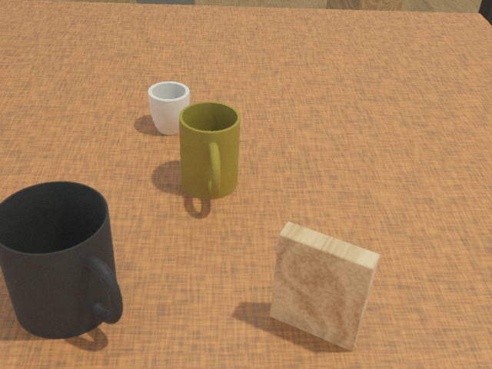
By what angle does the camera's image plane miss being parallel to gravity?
37°.
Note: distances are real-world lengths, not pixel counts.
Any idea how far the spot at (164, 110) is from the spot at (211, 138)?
14.1 centimetres.
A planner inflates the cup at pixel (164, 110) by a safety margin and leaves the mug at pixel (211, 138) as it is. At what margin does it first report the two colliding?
6.9 centimetres.
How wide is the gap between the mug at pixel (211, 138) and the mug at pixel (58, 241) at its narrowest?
12.4 centimetres.
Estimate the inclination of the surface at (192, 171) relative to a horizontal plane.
90°.
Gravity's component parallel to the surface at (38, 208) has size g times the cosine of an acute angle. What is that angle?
0°.
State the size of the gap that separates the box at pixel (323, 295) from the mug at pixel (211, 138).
12.7 centimetres.
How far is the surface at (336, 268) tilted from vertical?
0°.
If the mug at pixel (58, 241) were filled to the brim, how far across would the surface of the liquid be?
8.8 centimetres.
